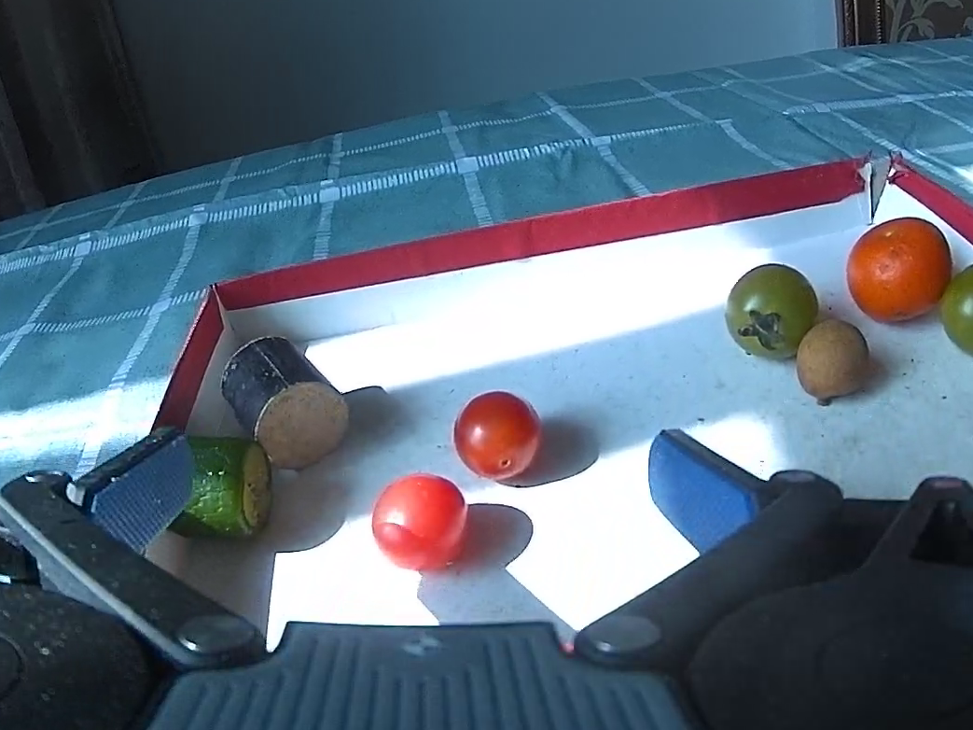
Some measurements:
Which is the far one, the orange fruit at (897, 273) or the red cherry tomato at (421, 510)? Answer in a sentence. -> Of the orange fruit at (897, 273) and the red cherry tomato at (421, 510), the one with the larger depth is the orange fruit.
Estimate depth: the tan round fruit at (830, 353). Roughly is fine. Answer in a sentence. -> Judging by eye, the tan round fruit at (830, 353) is 20 cm from the camera.
